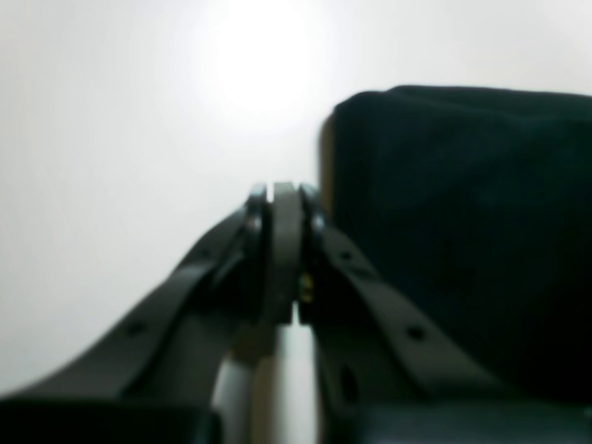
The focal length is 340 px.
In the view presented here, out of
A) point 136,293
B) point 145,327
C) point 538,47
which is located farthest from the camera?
point 538,47

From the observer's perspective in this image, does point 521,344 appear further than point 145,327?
Yes

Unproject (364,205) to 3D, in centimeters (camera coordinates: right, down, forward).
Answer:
(2.8, -0.7, 14.5)

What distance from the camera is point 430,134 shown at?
155 mm

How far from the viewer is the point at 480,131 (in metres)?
0.159

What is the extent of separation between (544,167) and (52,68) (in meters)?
0.212

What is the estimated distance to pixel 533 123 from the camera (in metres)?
0.164

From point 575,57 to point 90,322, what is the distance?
10.42 inches

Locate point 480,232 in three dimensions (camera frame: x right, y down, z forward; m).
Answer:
(0.081, 0.005, 0.153)

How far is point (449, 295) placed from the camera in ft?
0.483

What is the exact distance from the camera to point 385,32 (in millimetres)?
156

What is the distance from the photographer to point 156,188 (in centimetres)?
12.5

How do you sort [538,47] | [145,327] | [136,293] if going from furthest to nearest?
[538,47] → [136,293] → [145,327]

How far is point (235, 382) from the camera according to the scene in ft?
0.402

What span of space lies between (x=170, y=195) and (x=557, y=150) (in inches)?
6.96

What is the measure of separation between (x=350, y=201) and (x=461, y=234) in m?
0.051

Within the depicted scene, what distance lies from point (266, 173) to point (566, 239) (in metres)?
0.143

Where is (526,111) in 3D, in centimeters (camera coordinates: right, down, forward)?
(11.2, -5.4, 17.0)

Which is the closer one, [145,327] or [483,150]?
[145,327]

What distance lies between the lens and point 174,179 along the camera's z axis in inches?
5.02

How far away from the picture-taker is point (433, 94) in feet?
0.530

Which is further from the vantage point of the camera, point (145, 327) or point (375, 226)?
point (375, 226)

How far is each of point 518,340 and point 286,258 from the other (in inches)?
4.58
